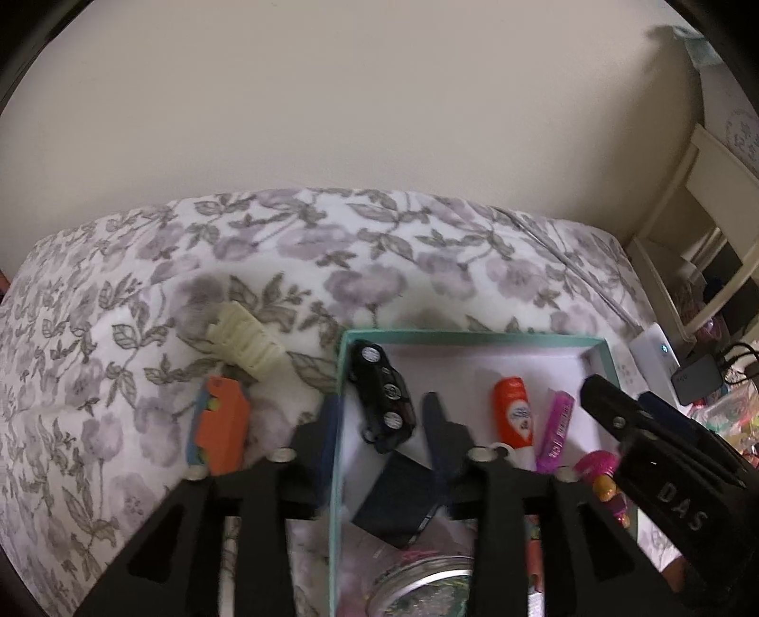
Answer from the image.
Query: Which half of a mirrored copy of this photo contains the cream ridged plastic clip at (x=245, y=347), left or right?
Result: Right.
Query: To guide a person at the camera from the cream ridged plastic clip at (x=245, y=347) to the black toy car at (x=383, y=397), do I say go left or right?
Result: Right.
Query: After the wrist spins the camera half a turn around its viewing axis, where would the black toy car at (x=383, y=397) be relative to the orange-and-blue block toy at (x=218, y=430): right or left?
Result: Left.
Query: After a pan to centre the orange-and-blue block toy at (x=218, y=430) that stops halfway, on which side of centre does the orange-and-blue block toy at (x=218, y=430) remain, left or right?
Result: Left.
